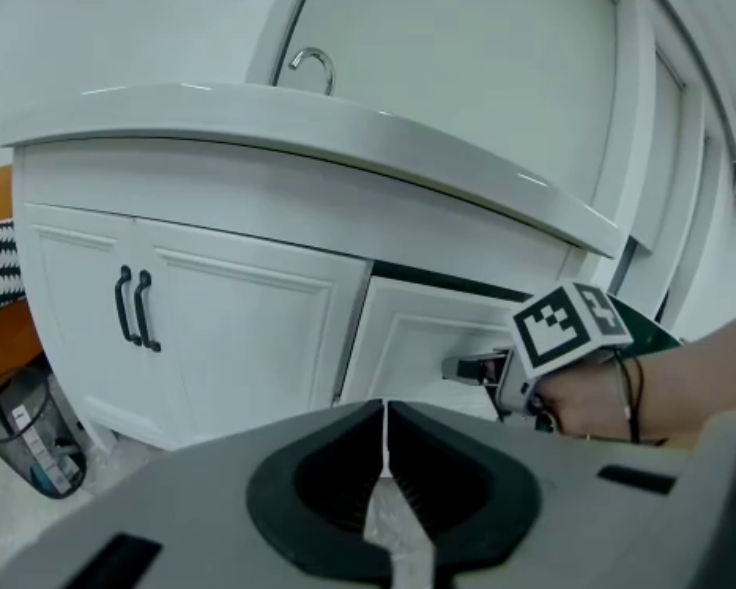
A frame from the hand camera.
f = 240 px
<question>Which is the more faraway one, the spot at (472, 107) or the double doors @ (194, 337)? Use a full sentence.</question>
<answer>Out of the spot at (472, 107) and the double doors @ (194, 337), the one further from the camera is the spot at (472, 107).</answer>
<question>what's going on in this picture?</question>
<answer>a gripper's camera looks toward a white cabinet with a counter and faucet, while a person's arm with another gripper device reaches in from the right by one of the cabinet doors.</answer>
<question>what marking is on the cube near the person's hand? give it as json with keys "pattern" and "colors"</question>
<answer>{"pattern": "blocky square fiducial marker", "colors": ["black", "white"]}</answer>
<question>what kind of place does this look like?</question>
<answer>it looks like an indoor kitchen or washroom area with white cabinets under a counter.</answer>
